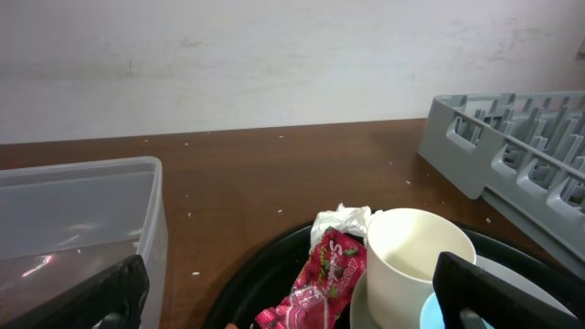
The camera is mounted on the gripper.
the red wrapper @ (309, 309) range from camera - 26 cm.
Image-frame vertical shift to point the fingers at the red wrapper @ (309, 309) - Down.
the red wrapper @ (309, 309) left-right relation to gripper - Right.
